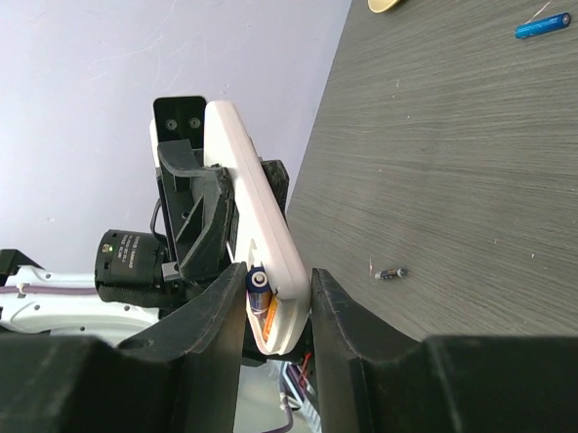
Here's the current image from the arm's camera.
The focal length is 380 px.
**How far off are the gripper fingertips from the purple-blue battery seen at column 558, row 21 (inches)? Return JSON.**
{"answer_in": 12.5}

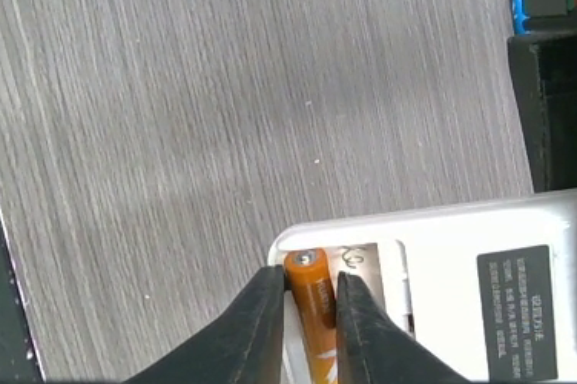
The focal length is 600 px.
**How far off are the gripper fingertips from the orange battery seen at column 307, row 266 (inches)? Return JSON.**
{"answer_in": 0.4}

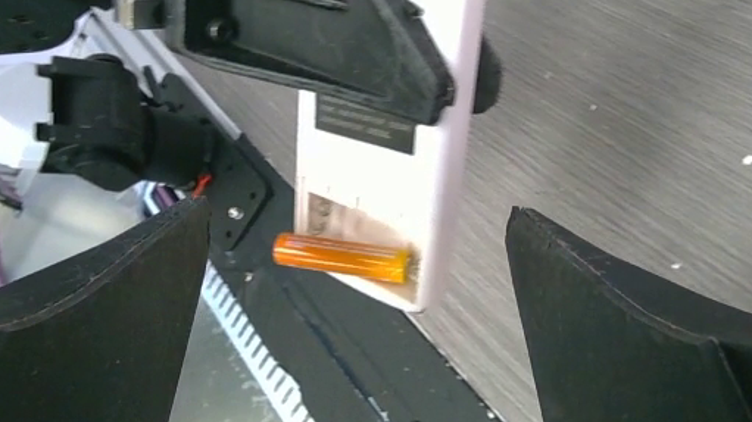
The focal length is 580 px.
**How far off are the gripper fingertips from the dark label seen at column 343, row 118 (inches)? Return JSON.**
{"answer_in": 1.2}

